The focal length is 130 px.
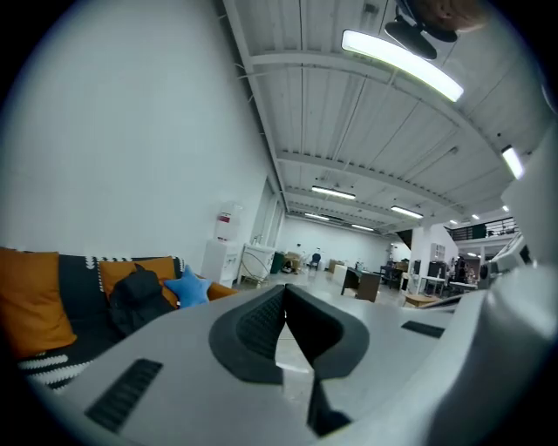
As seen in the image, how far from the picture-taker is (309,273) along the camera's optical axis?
478.9 centimetres

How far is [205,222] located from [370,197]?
4.364 metres

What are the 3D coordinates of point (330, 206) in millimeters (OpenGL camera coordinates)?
(1816, 552, -4847)

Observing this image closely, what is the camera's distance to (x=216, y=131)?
1.091 meters

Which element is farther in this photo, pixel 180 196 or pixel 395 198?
pixel 395 198

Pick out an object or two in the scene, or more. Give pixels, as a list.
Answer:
- sofa [81,300]

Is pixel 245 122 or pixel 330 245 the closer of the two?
pixel 245 122

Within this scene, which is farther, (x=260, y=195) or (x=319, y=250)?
(x=319, y=250)

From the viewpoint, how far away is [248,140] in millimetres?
1742

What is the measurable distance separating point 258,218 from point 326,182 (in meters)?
2.185

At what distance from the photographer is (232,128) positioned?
1.313 meters

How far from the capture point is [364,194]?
11.805 feet

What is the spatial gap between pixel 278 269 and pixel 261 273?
1.557 m

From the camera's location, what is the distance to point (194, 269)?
3.930ft

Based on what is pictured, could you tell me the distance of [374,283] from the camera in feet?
7.555

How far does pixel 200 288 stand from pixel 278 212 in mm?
4320

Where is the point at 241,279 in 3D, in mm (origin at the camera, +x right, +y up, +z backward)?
(-833, -1167, -2440)

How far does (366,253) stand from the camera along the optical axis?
15.415 feet
